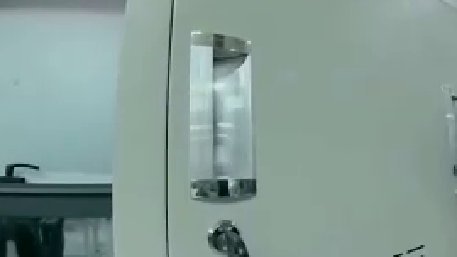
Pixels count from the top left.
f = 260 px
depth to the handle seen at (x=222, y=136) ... 162 mm
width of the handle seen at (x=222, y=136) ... 40 mm
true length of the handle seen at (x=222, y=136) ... 110 mm
